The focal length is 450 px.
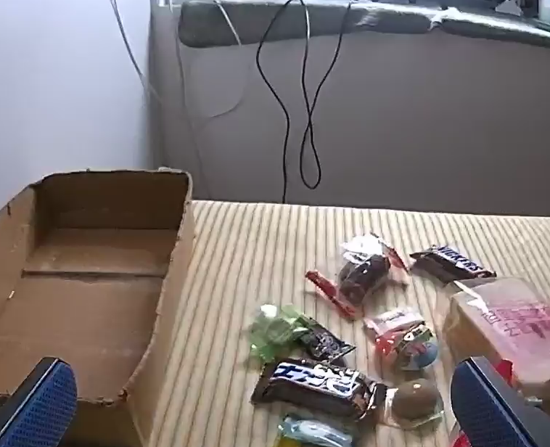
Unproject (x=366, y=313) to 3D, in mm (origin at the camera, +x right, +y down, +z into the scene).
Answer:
(73, 71, 342)

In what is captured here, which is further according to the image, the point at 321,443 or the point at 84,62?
the point at 84,62

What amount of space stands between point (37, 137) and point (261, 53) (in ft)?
1.354

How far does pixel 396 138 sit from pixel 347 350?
1.743 feet

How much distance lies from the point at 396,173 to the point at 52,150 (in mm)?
572

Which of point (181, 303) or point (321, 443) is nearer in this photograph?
point (321, 443)

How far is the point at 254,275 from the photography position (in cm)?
38.1

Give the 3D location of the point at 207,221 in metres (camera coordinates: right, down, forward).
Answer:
(-0.069, -0.002, 0.452)

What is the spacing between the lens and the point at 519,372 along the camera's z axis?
24.4 cm

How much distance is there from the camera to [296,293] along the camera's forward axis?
36.3 centimetres

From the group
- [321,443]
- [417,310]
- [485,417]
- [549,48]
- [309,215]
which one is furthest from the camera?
[549,48]

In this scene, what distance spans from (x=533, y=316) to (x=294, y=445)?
7.68 inches

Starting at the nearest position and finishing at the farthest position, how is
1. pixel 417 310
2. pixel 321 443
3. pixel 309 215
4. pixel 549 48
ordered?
pixel 321 443, pixel 417 310, pixel 309 215, pixel 549 48

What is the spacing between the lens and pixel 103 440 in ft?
0.700

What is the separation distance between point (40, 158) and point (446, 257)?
41.3 centimetres

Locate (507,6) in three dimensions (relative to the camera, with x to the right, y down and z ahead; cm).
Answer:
(72.0, -66.9, 112.3)

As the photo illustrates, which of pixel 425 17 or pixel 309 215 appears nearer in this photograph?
pixel 309 215

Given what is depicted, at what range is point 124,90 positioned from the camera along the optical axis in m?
0.617

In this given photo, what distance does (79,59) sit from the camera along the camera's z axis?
0.478 meters

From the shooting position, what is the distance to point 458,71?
67.8cm

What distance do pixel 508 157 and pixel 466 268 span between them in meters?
0.494

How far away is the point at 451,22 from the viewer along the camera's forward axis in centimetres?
64.2

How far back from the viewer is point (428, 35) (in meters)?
0.655
